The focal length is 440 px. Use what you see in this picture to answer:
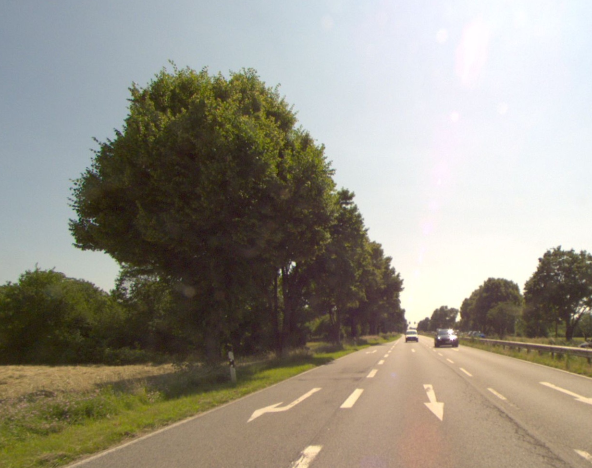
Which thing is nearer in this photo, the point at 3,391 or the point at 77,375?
the point at 3,391

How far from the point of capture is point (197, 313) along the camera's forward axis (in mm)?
20380

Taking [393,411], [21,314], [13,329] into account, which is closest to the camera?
[393,411]

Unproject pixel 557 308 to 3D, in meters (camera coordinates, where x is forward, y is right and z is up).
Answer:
(51.39, 34.43, -8.90)

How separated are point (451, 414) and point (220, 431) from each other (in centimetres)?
427

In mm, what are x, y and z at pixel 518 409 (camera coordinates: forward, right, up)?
(7673, 4483, -3445)

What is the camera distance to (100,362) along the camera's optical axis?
3987cm

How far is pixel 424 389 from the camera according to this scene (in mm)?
11127

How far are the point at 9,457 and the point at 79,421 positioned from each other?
187 cm

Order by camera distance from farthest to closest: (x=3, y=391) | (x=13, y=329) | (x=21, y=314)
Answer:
(x=13, y=329) → (x=21, y=314) → (x=3, y=391)

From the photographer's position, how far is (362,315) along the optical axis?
58.0m

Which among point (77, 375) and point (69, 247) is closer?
point (69, 247)

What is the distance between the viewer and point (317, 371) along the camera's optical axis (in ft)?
59.8

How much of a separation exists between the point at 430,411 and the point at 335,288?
2245 centimetres

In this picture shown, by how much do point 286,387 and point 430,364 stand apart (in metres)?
8.35

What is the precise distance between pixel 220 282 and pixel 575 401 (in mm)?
14803

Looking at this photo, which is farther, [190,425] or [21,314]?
[21,314]

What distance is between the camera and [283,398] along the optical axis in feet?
36.8

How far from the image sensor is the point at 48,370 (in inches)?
1388

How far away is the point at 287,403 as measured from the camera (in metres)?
10.3

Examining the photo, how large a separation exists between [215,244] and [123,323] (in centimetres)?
2960

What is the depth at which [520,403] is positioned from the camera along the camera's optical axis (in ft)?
27.0

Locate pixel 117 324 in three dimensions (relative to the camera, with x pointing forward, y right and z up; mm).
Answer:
(47632, -16829, -9184)
